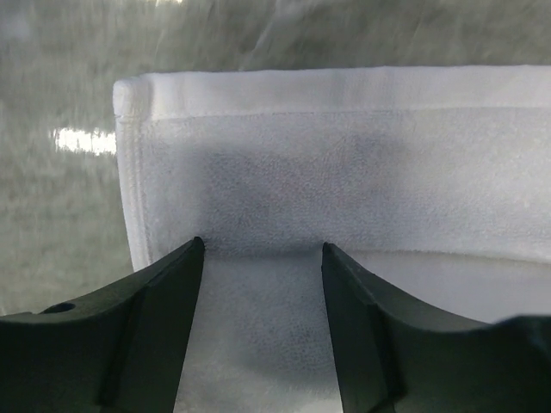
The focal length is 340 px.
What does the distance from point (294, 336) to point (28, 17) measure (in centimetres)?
15.9

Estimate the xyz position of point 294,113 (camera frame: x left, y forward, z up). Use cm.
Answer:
(-0.8, 12.9, 3.7)

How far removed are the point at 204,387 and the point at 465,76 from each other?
0.589 feet

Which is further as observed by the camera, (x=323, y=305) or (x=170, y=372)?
(x=323, y=305)

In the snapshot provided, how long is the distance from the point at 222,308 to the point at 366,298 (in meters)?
0.088

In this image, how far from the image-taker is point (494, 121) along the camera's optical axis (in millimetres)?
134

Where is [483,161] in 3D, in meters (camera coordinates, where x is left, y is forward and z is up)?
(-0.087, 0.139, 0.020)

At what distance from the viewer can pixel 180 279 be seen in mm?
114

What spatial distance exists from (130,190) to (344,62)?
9.6 cm

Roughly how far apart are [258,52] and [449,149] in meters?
0.085

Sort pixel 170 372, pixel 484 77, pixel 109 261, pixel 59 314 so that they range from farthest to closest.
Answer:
pixel 109 261 > pixel 484 77 > pixel 170 372 > pixel 59 314

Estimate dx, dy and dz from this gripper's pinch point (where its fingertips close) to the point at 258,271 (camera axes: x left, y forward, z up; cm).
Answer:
(0.1, 0.2, -1.0)

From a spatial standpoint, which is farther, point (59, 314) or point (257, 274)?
point (257, 274)

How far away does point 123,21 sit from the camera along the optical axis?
110mm

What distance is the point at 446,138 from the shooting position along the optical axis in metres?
0.135

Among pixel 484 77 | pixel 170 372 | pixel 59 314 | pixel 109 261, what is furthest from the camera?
pixel 109 261

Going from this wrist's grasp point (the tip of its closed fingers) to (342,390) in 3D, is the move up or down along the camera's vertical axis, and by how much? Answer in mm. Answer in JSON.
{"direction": "down", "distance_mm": 38}

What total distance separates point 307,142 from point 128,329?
91 mm

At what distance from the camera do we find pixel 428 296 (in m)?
0.157

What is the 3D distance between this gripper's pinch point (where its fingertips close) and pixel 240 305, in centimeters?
2.9

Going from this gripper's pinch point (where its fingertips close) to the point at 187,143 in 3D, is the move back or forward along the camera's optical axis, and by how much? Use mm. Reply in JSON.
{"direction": "back", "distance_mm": 19}

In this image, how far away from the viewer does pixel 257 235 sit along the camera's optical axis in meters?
0.145

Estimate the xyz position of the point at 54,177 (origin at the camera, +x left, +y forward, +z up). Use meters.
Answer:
(0.086, 0.131, 0.012)

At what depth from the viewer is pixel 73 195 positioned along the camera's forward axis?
13.6 centimetres

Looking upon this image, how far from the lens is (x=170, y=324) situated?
0.344 ft

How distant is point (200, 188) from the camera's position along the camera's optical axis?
0.451 ft

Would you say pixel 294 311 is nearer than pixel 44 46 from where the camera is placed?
No
